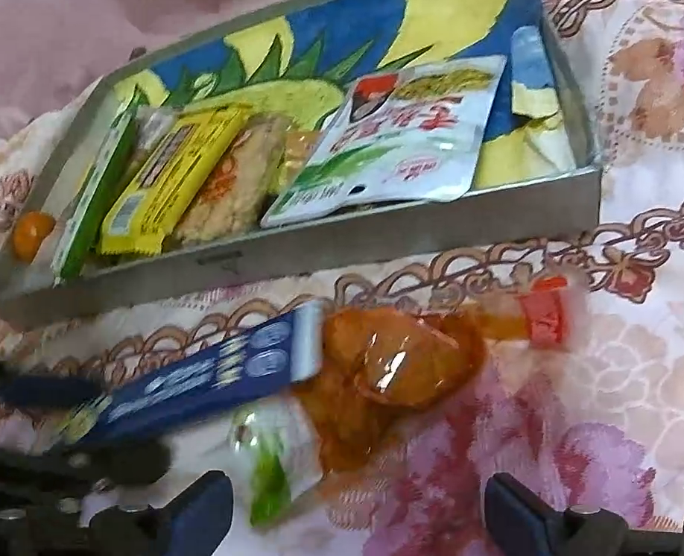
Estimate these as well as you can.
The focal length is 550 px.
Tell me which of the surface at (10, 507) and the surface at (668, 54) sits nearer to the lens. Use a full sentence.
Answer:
Checking the surface at (10, 507) against the surface at (668, 54), the one with less depth is the surface at (10, 507).
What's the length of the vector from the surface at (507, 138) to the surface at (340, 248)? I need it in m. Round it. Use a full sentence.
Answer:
The segment joining the surface at (507, 138) and the surface at (340, 248) has a length of 0.10 meters.
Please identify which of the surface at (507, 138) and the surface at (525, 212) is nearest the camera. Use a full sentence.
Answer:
Between the surface at (525, 212) and the surface at (507, 138), the nearer to the camera turns out to be the surface at (525, 212).
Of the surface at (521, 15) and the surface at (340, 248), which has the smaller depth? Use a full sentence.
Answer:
Between the surface at (521, 15) and the surface at (340, 248), the one closer to the camera is the surface at (340, 248).
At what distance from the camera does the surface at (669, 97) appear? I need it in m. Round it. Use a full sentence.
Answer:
The surface at (669, 97) is at a depth of 0.23 meters.
